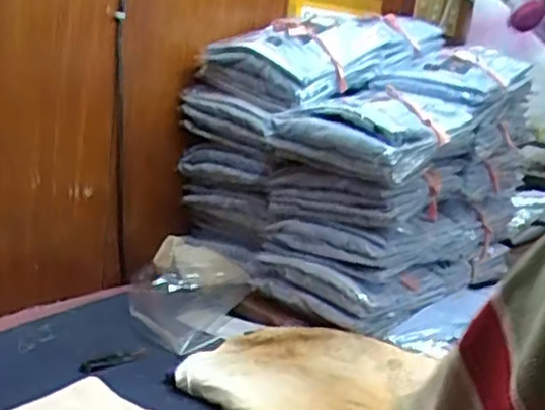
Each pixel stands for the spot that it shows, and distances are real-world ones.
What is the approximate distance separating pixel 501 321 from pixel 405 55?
42.71 inches

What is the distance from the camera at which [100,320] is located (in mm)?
1002

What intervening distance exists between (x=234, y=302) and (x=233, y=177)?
220 millimetres

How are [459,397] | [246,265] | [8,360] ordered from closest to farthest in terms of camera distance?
[459,397] < [8,360] < [246,265]

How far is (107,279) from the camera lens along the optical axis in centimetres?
140.9

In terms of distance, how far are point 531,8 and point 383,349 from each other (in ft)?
3.576

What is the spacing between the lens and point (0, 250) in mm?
1154

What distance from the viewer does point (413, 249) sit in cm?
101.3

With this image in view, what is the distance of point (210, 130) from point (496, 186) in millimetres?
550

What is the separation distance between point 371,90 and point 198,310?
19.23 inches

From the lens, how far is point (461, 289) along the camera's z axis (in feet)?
4.067

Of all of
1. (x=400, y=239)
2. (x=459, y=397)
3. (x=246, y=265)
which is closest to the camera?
(x=459, y=397)

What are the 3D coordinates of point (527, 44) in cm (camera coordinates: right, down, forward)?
(70.2, -44.3, 188.2)

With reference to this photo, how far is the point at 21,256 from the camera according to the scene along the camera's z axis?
1191 millimetres

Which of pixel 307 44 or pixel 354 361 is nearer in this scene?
pixel 354 361

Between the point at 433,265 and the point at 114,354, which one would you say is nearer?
the point at 114,354

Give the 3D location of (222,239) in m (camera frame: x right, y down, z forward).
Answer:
(-0.087, 0.061, 1.188)

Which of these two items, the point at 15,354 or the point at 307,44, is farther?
the point at 307,44

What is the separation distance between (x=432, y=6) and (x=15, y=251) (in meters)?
1.155

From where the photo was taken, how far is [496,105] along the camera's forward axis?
46.36 inches

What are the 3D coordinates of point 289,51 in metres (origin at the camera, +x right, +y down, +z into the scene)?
(0.028, -0.254, 1.120)

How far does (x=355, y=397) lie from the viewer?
83.3 centimetres

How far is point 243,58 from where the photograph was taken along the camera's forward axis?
1.086 meters
